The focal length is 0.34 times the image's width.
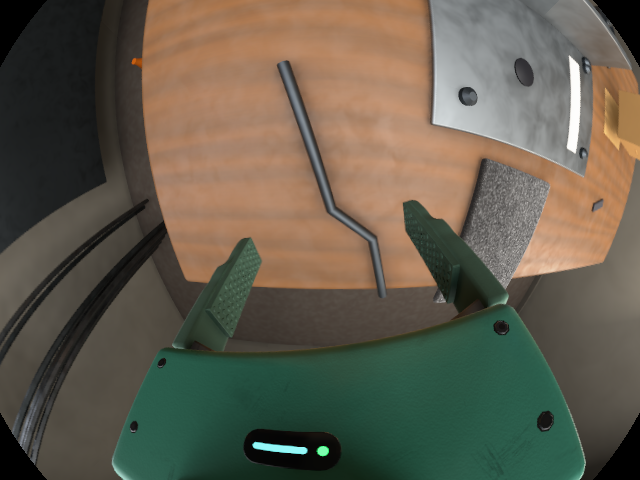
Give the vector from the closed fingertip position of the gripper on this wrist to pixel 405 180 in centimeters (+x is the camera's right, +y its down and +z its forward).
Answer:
(11.1, -7.6, 12.7)

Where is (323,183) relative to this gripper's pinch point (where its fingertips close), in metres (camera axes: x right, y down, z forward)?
(-0.001, -0.066, 0.119)

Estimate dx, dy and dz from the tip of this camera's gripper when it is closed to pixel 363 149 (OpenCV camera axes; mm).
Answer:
(50, -110, 110)

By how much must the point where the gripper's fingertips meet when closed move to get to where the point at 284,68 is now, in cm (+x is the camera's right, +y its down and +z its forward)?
(-4.5, -19.0, 4.7)

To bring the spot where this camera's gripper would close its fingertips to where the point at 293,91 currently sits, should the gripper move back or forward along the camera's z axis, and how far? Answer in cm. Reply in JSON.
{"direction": "forward", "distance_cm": 6.2}

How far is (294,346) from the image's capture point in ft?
5.586

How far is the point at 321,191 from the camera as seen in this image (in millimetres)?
272

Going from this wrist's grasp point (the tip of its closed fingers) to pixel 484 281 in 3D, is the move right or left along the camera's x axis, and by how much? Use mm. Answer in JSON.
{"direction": "right", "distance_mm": 52}

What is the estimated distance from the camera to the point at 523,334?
0.098 feet

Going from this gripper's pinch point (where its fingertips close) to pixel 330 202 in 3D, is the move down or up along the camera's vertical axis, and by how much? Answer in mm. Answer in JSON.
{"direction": "up", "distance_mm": 44}

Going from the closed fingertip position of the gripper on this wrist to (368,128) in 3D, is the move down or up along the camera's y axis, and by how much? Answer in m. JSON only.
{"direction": "up", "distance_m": 0.133}

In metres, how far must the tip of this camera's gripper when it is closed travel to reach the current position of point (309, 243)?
0.183

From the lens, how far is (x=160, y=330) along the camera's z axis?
1.306 meters

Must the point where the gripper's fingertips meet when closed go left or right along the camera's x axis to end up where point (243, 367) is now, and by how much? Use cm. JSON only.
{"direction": "left", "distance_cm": 2.4}

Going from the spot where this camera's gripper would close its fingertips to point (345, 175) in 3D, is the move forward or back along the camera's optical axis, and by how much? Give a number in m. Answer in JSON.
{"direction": "forward", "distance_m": 0.128}

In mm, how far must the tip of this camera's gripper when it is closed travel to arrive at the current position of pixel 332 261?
202

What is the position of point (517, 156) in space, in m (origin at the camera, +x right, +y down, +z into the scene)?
(0.321, -0.136, 0.235)

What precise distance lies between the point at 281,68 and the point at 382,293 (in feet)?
1.189
